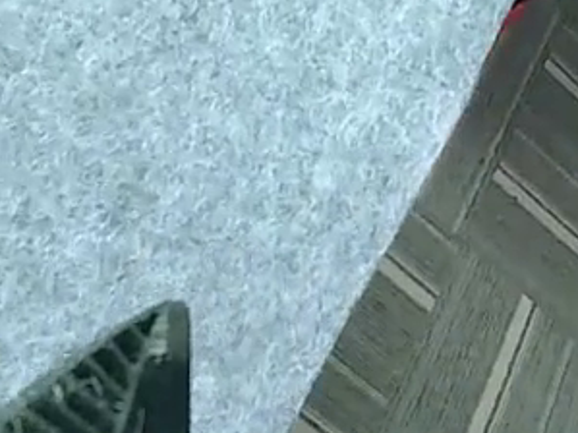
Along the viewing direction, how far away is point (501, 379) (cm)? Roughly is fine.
Approx. 113 cm

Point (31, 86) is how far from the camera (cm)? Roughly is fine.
Approx. 21 cm

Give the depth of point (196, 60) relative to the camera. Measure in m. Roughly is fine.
Approx. 0.23 m

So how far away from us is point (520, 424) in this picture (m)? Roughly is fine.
Approx. 1.13 m

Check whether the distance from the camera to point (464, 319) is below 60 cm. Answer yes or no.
No

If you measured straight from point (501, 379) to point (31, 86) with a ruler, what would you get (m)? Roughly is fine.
Approx. 1.01 m

